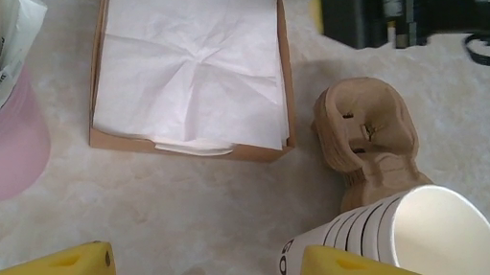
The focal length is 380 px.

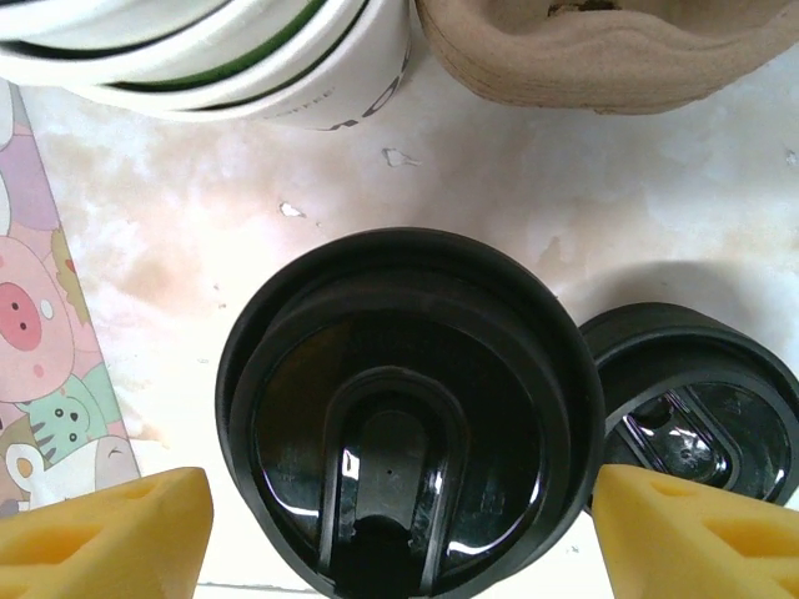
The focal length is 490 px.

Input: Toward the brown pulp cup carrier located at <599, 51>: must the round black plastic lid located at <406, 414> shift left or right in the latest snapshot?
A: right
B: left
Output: A
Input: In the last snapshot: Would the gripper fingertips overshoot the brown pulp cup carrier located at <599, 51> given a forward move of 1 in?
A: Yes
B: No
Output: B
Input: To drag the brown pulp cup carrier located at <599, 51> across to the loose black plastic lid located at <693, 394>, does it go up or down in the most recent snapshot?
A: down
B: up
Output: A
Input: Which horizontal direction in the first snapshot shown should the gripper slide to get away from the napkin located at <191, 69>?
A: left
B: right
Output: B
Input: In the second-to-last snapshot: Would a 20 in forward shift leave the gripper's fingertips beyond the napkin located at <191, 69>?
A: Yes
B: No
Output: A
